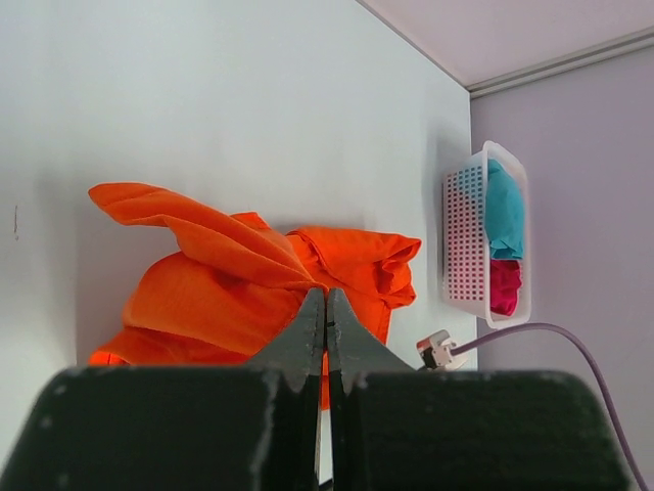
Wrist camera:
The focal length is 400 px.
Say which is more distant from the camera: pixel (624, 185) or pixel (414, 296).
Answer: Pixel (624, 185) is further away.
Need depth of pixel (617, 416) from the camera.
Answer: Roughly 79 centimeters from the viewpoint.
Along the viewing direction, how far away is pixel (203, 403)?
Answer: Somewhere near 3 centimeters.
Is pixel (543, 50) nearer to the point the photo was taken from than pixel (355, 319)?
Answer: No.
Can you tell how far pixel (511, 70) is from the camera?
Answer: Depth: 90 centimeters.
